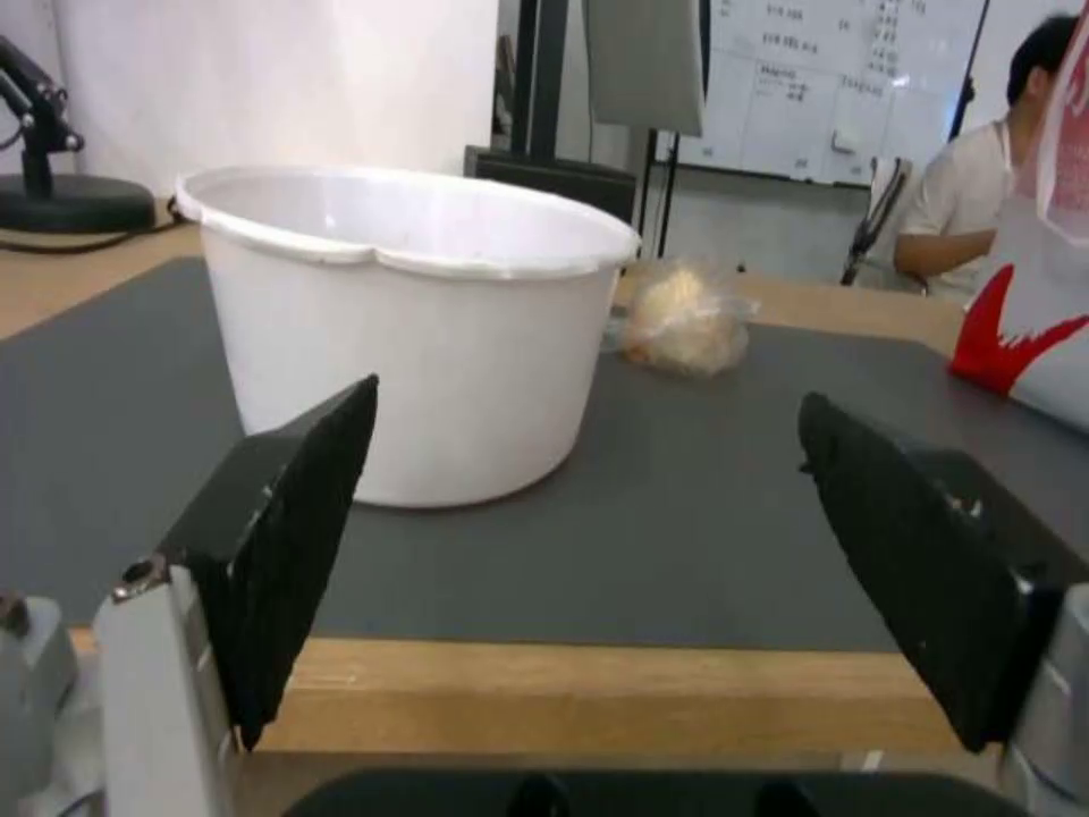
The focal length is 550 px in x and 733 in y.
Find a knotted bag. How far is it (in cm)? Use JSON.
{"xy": [680, 322], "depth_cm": 41.0}
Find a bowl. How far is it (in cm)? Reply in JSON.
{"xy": [420, 340], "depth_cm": 20.8}
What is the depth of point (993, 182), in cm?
177.0
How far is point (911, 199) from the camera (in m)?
1.962
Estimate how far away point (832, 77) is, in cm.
273.8
